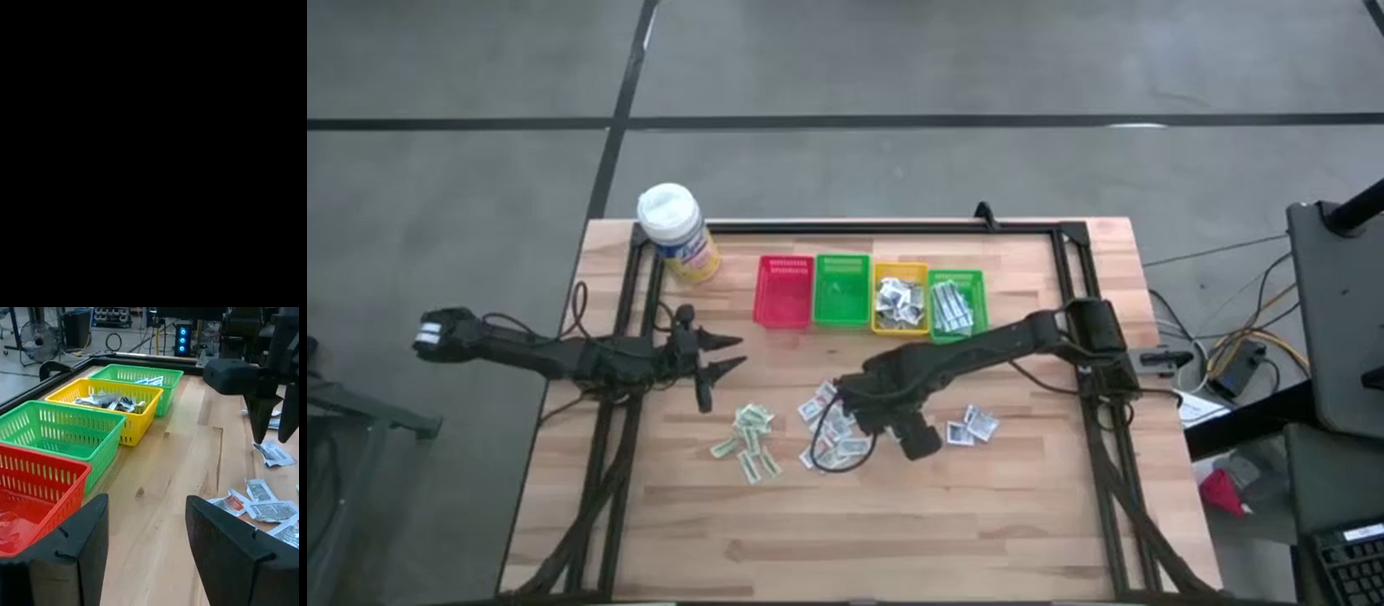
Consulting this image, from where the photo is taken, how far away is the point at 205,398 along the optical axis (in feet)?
1.952

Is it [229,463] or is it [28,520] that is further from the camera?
[229,463]

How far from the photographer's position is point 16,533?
0.259 metres

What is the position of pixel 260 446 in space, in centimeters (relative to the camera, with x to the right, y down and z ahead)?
(17.0, -1.5, 43.1)

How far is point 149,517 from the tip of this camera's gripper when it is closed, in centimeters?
18.8

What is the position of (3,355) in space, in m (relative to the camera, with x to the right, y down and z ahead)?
(-2.160, -1.497, 3.790)

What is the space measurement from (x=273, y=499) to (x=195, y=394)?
0.344 m

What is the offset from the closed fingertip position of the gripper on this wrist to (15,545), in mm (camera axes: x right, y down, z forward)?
(-129, 66, 137)

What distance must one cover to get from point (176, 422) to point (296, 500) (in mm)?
231

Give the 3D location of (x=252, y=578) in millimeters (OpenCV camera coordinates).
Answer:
(23, 28, 64)

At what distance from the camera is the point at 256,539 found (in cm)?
7.1

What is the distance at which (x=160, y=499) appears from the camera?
318mm

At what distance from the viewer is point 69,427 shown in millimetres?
398

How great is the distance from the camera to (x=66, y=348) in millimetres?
4371

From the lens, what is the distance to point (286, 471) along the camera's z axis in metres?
0.383

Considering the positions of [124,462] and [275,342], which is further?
[124,462]

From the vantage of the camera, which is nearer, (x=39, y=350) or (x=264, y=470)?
(x=264, y=470)

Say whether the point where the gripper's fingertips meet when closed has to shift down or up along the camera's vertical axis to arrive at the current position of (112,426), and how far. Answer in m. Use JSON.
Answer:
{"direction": "up", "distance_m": 0.063}

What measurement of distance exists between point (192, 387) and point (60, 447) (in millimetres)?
376

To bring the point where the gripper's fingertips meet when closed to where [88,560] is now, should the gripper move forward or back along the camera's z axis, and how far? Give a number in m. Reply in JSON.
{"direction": "back", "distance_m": 0.043}

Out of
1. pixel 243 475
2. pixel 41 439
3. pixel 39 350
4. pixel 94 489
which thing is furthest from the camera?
pixel 39 350

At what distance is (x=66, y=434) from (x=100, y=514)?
0.347 metres

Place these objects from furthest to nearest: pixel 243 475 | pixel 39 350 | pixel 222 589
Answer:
pixel 39 350 > pixel 243 475 > pixel 222 589

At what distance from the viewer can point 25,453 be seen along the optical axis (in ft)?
0.907

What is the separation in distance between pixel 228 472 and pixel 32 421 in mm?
297

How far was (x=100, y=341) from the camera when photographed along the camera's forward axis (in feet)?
15.281

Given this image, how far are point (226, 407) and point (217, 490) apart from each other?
0.267 m
